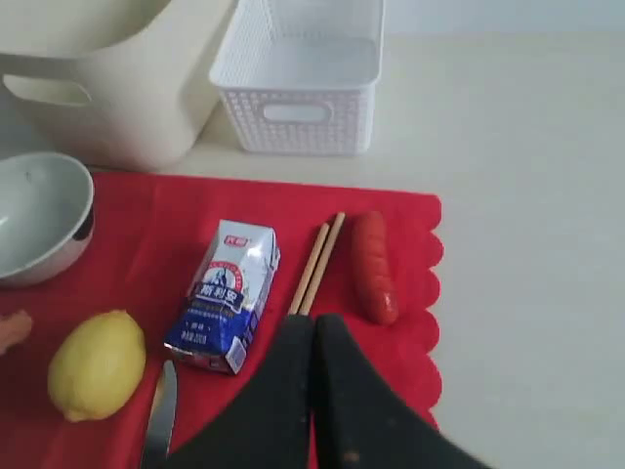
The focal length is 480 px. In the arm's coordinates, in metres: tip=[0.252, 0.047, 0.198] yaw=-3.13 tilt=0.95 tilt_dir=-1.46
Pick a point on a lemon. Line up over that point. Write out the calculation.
Lemon: at (99, 363)
Spot straight below the gripper: (351, 465)
Offset right in the image ~ -0.153 m
Offset up in the image ~ 0.053 m
Image right, in the arm's axes = (cos(yaw), sin(yaw)) = (cos(-3.13), sin(-3.13)) = (-1.000, -0.012)
Image up, in the arm's axes = (-sin(yaw), cos(yaw)) = (0.012, -1.000)
Move = offset right * image right + offset up * image up = -0.153 * (-1.000, -0.012) + 0.053 * (0.012, -1.000) = (0.154, -0.051) m
New position = tip + move = (0.252, 0.047) + (0.154, -0.051) = (0.406, -0.004) m
Distance to move = sqrt(0.154**2 + (-0.051)**2) = 0.162 m
Already lined up (within 0.02 m)? 0.162 >= 0.02, so no
